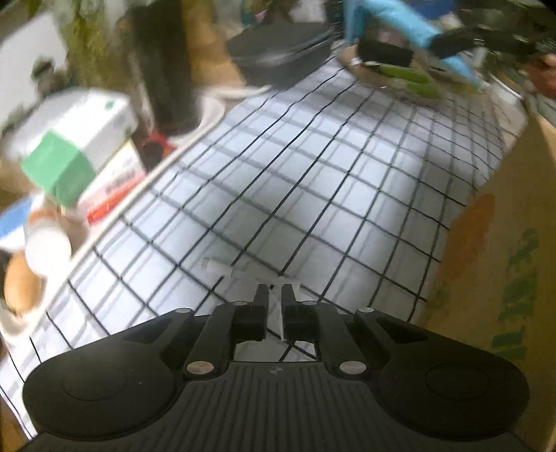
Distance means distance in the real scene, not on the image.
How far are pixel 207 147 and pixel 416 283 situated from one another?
0.908 feet

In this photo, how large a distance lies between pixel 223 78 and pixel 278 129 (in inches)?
5.30

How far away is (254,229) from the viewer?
0.241 meters

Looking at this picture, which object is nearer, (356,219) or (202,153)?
(356,219)

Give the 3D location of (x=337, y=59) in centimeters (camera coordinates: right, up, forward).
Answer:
(12.6, 34.7, 42.9)

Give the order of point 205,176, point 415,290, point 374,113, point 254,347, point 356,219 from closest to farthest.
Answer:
1. point 254,347
2. point 415,290
3. point 356,219
4. point 205,176
5. point 374,113

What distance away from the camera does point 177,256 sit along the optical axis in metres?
0.224

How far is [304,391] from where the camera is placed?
0.173 ft

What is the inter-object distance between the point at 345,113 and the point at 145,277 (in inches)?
13.00

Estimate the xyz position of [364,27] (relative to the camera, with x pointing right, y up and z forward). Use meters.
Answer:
(0.209, 0.482, 0.441)

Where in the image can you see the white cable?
[222,268]

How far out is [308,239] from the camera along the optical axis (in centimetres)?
23.5

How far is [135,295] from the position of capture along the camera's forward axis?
0.202 metres

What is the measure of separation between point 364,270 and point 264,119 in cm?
23.5

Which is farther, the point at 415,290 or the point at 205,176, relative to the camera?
the point at 205,176

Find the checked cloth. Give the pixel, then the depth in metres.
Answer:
(313, 195), 0.262 metres

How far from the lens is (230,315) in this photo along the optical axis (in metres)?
0.091

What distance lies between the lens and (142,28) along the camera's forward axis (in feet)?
0.587

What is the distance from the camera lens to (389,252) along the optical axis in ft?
0.749
